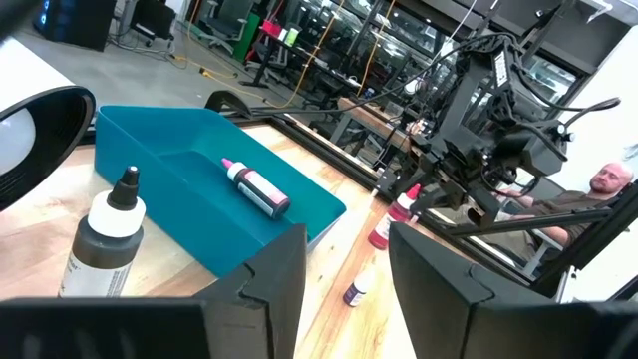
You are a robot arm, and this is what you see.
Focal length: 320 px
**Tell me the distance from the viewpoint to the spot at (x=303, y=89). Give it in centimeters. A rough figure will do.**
Approx. 383 cm.

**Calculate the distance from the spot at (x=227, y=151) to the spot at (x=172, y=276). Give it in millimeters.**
Approx. 234 mm.

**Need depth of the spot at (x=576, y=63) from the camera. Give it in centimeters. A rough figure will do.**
Approx. 348 cm.

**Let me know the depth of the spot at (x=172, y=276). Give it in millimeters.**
Approx. 283 mm.

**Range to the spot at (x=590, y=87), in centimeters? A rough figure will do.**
Approx. 340 cm.

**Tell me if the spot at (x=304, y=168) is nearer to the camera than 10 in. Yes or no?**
No.

